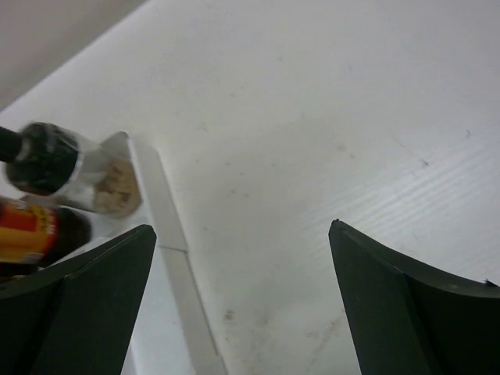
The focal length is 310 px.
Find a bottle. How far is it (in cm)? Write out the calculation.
Position in the image: (39, 234)
Opposite edges: (39, 265), (46, 207)
Span in pixels = sqrt((46 - 39)^2 + (265 - 207)^2) = 58 px
True span: about 5.7 cm
Distance = focal length * true span / span in pixels = 310 * 5.7 / 58 = 30.5 cm
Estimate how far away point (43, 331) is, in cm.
7.1
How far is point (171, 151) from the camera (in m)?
0.333
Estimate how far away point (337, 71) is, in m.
0.290
